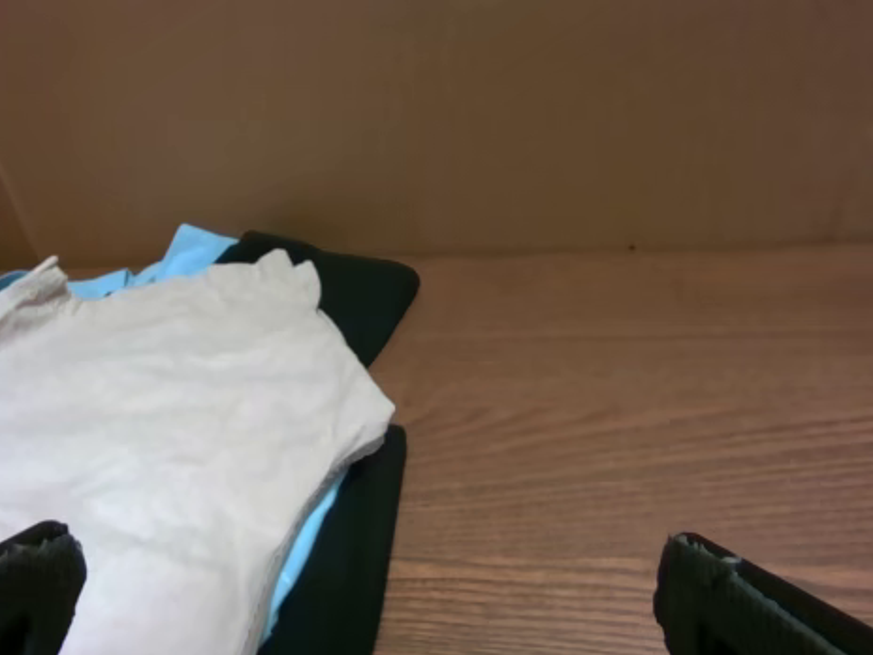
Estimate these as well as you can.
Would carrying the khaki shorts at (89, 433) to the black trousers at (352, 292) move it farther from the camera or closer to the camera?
farther
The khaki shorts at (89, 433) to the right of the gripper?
Nope.
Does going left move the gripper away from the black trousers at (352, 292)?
Nope.
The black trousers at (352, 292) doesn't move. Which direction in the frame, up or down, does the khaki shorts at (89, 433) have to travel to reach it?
up
